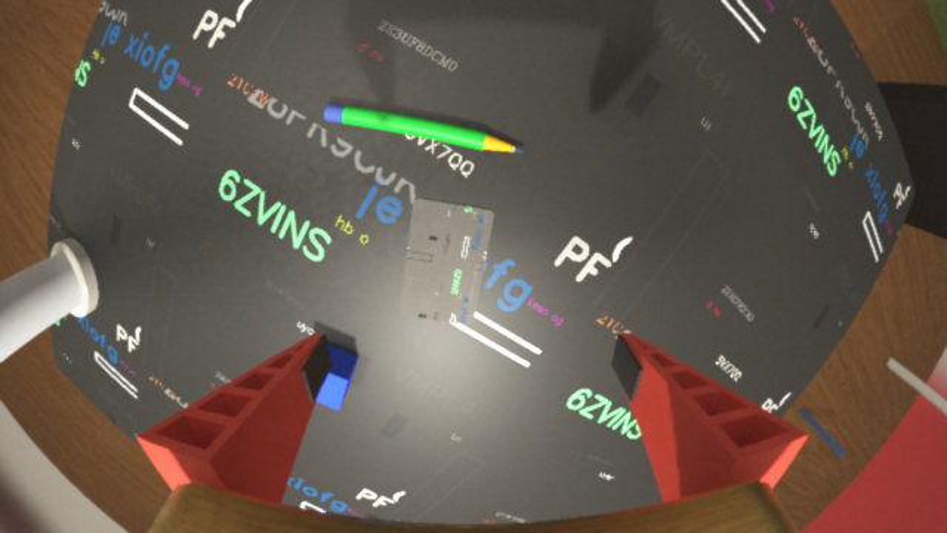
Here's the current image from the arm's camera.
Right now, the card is 13.1 centimeters from the gripper tips.
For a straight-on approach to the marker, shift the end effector 3.5 centimeters to the left and 7.7 centimeters up.
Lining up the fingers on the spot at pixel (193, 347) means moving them 26.7 centimeters to the left and 9.7 centimeters down.
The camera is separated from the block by 24.8 centimeters.
